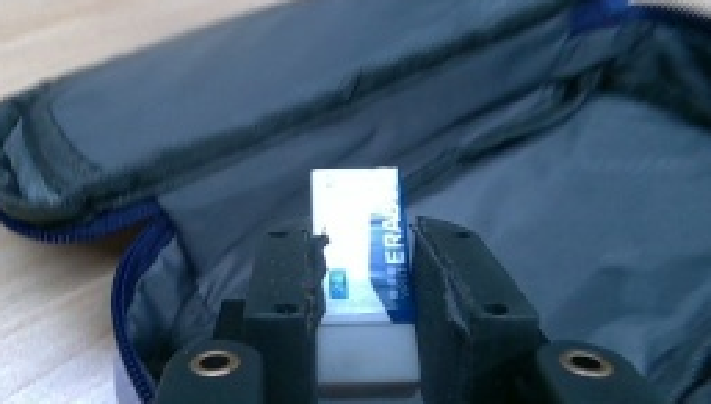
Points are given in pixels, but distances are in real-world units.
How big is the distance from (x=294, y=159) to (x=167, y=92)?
0.166 ft

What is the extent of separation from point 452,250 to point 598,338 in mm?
92

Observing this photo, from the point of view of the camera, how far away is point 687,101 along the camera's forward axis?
0.228 meters

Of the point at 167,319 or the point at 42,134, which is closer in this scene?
the point at 167,319

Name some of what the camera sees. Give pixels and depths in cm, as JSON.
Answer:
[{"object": "white eraser", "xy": [358, 267], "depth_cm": 10.8}]

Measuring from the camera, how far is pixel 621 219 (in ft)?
0.654

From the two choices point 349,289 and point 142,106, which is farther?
point 142,106

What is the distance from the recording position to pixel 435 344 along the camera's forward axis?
0.289 feet

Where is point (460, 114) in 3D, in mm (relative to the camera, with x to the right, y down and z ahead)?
(34, -28, 204)

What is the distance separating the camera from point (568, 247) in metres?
0.190

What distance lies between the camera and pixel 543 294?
176 millimetres

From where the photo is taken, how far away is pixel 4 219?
145 millimetres

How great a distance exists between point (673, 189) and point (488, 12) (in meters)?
0.086

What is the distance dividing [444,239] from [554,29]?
0.141m

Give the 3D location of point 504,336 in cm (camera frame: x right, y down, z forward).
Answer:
(1.8, 1.7, 7.6)

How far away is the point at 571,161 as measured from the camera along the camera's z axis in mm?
215

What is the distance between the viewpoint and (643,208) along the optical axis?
0.666 ft

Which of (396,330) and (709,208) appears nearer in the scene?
(396,330)
